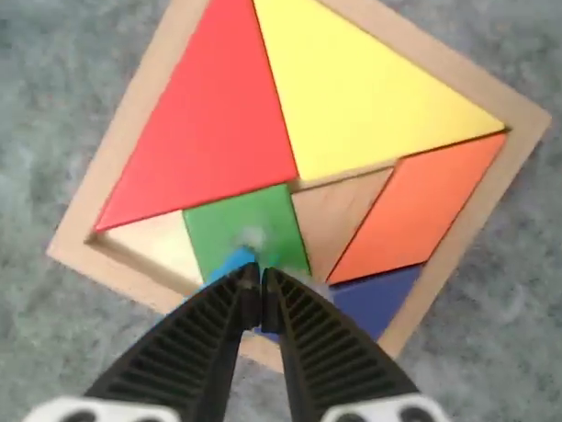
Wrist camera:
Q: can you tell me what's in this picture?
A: a robot gripper is reaching over a wooden tray puzzle with colorful geometric pieces, set on a mottled gray-green surface.
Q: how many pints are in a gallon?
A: eight pints
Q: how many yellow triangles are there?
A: just one
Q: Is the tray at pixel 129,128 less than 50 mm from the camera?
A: no
